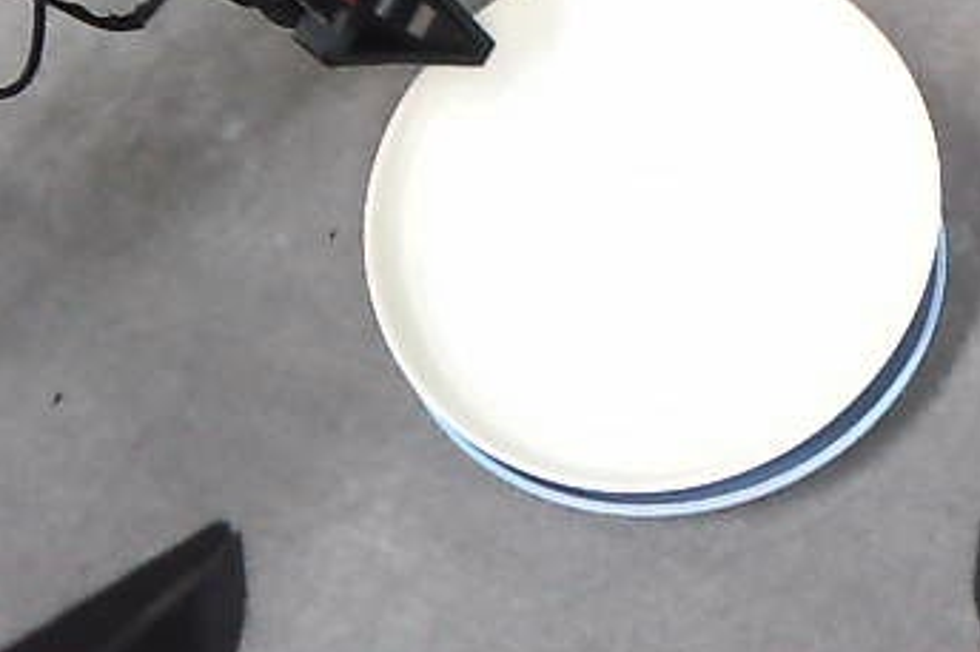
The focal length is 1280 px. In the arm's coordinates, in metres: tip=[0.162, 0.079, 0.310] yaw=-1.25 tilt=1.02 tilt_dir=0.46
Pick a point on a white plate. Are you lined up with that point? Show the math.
White plate: at (653, 229)
Spot straight below the gripper: below the picture
Error right in the picture ≈ -0.040 m
Error up in the picture ≈ 0.231 m
Picture right, in the arm's axes = (cos(yaw), sin(yaw)) = (cos(-1.25), sin(-1.25)) = (0.315, -0.949)
Picture up, in the arm's axes = (-sin(yaw), cos(yaw)) = (0.949, 0.315)
Move = error right * picture right + error up * picture up = -0.040 * (0.315, -0.949) + 0.231 * (0.949, 0.315) = (0.207, 0.111) m
Goal = tip + move = (0.162, 0.079) + (0.207, 0.111) = (0.369, 0.190) m
Distance to move = sqrt(0.207^2 + 0.111^2) = 0.235 m
Lined up (within 0.02 m)? 0.235 >= 0.02, so no
